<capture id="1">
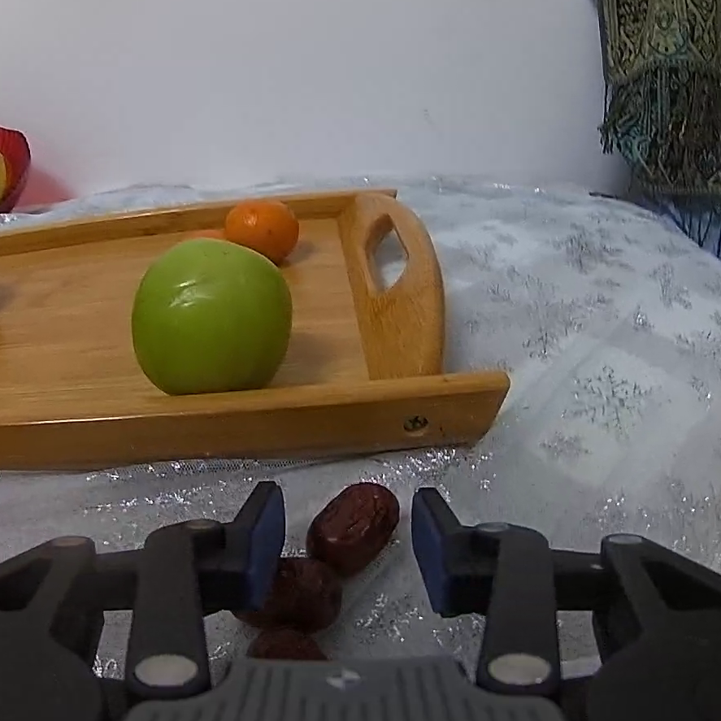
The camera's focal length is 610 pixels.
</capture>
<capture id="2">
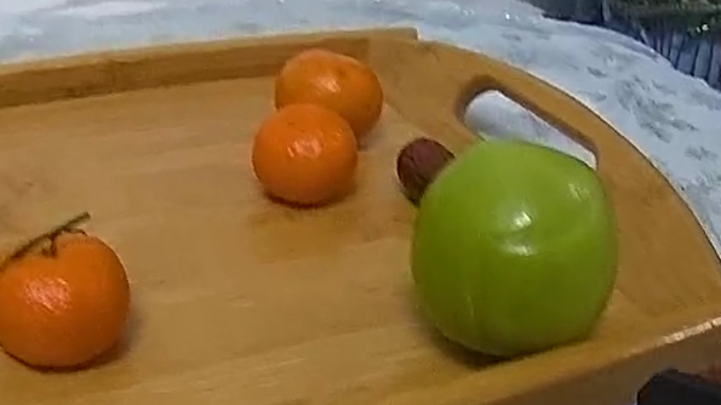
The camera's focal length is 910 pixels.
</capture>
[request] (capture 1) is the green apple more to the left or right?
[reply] Left.
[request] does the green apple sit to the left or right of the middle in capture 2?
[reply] Right.
